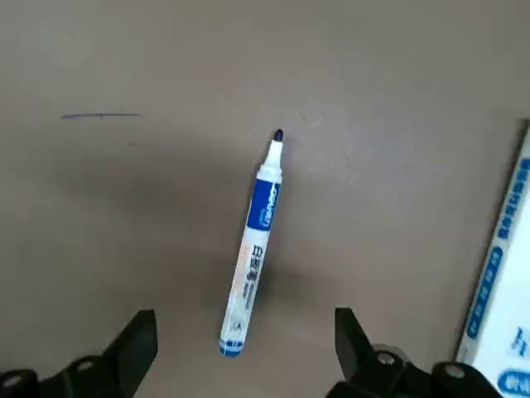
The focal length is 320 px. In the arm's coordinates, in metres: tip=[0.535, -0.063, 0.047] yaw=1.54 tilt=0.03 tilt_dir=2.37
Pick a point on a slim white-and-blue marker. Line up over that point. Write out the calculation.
Slim white-and-blue marker: at (251, 249)
Spot straight below the gripper: (250, 289)
Offset right in the picture ≈ 0.001 m
Offset up in the picture ≈ 0.024 m
Picture right, in the arm's axes = (cos(yaw), sin(yaw)) = (cos(1.54), sin(1.54)) = (0.031, 1.000)
Picture up, in the arm's axes = (-sin(yaw), cos(yaw)) = (-1.000, 0.031)
Move = offset right × picture right + offset up × picture up = 0.001 × (0.031, 1.000) + 0.024 × (-1.000, 0.031) = (-0.024, 0.002) m
Goal = tip + move = (0.535, -0.063) + (-0.024, 0.002) = (0.511, -0.061) m
Length of the move = √((-0.024)² + 0.002²) = 0.024 m
Lined up to begin with (within 0.02 m)? 0.024 ≥ 0.02, so no
